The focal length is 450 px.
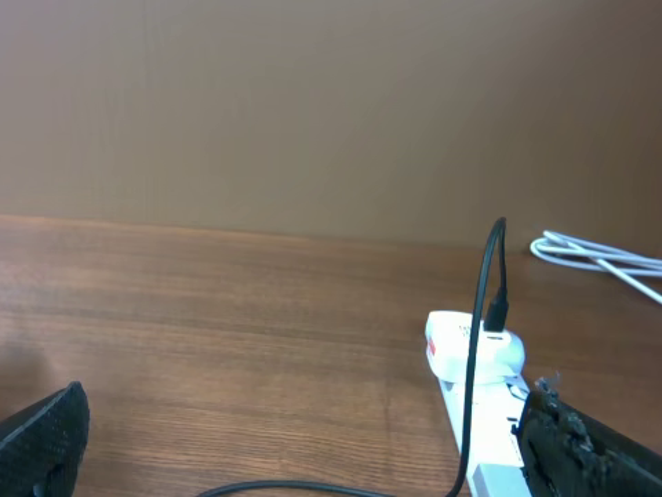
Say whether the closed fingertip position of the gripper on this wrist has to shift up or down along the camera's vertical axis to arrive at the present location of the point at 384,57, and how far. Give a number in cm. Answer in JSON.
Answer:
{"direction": "up", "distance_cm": 26.8}

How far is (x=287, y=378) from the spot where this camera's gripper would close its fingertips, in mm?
289

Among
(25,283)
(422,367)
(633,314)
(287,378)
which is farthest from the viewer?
(633,314)

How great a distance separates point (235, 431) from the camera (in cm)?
31.8

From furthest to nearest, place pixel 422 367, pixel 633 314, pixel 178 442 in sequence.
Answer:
pixel 633 314, pixel 422 367, pixel 178 442

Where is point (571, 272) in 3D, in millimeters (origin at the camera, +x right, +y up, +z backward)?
(320, -32, -614)

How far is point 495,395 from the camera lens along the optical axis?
34.1 cm

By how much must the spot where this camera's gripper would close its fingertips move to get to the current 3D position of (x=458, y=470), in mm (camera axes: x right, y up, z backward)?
(93, -117, -215)

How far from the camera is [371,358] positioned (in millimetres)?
408

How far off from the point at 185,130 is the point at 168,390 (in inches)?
14.19

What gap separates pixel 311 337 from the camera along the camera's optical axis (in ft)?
1.403

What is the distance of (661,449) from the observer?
0.347 metres

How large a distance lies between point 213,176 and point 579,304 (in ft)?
1.598

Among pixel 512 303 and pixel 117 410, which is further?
pixel 512 303

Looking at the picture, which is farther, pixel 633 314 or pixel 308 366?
pixel 633 314

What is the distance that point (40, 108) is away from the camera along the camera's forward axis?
22.09 inches

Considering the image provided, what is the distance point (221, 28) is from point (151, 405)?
0.431 metres

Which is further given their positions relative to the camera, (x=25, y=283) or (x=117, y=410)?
(x=25, y=283)

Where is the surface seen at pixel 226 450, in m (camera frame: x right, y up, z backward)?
(-0.072, -0.139, -0.302)

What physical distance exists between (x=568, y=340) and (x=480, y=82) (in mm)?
321

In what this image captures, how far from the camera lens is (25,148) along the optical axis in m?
0.583

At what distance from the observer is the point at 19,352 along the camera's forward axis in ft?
1.202

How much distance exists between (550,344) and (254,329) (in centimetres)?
29.5

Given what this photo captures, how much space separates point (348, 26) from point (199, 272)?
34.2cm

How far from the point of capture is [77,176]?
1.975 ft

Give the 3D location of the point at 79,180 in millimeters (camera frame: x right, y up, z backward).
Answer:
(-353, 96, -604)

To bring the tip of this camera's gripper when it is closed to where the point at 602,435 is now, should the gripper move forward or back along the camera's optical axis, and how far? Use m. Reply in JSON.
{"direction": "back", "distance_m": 0.020}
